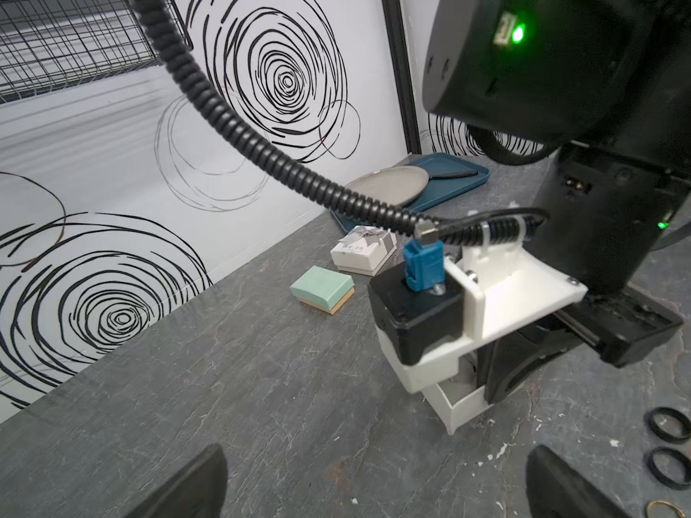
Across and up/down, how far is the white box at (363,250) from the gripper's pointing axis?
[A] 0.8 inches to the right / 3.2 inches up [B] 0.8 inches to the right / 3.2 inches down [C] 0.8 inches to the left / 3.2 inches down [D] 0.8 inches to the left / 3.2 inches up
[C]
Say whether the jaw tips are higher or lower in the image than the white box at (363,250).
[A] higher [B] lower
[B]
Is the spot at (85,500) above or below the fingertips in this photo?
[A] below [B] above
[A]
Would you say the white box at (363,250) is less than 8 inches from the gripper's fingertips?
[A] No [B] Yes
[A]
